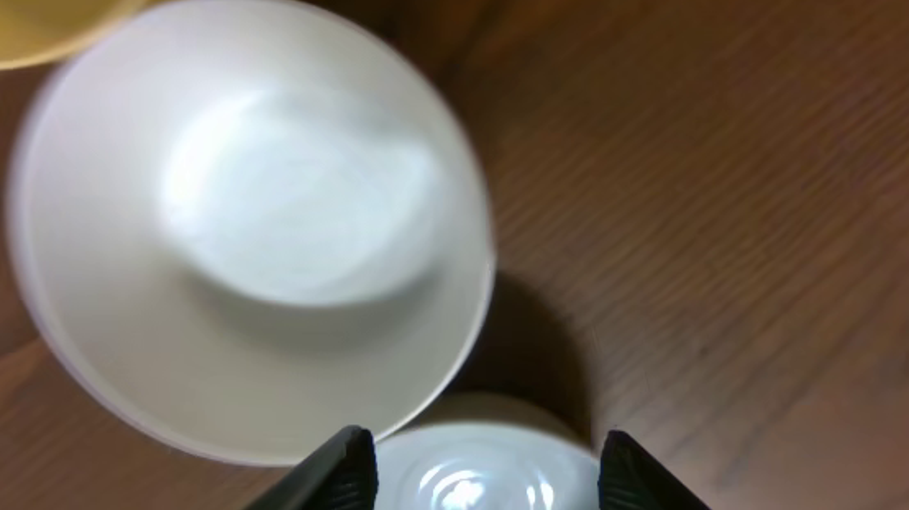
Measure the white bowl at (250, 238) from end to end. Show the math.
Actual span ≈ 11.7 cm
Edge pixels: (113, 35), (392, 430)
Span in pixels = √((392 − 113)² + (430 − 35)²) = 484 px
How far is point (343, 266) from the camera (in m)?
0.181
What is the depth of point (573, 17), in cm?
16.5
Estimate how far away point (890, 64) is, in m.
0.168
